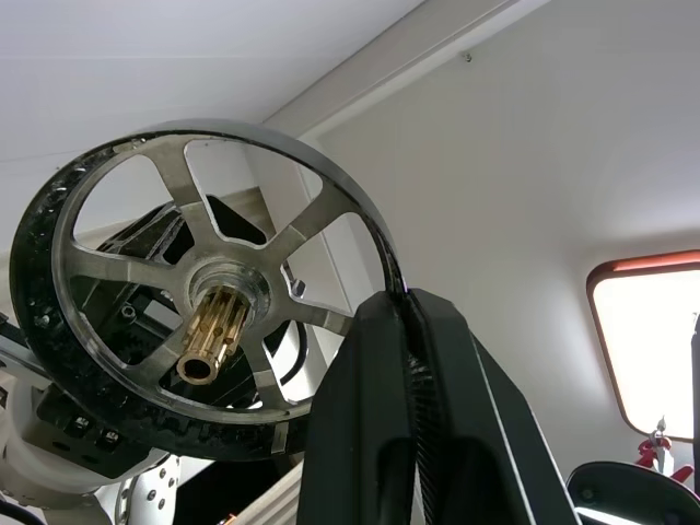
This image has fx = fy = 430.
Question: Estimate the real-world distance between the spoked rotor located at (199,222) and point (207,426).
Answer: 2.5 inches

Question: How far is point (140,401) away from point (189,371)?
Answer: 1.4 inches

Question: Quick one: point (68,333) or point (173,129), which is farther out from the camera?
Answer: Point (68,333)

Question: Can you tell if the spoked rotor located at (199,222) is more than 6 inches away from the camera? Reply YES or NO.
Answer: NO

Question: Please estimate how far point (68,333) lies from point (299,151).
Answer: 3.0 inches

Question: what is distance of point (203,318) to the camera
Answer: 3.9 inches

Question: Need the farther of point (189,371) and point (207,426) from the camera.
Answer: Point (207,426)

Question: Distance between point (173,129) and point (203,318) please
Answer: 1.6 inches

